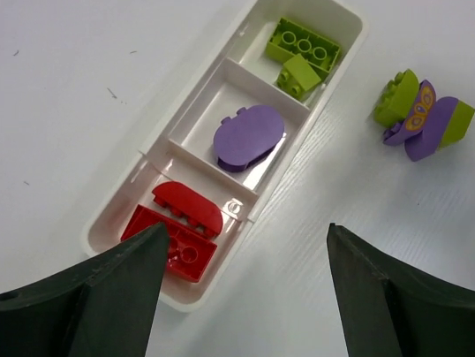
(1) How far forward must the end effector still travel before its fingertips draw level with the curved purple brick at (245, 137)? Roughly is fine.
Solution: 14 centimeters or so.
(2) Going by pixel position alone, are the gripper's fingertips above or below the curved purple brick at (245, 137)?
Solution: The gripper's fingertips appear below the curved purple brick at (245, 137) in the picture.
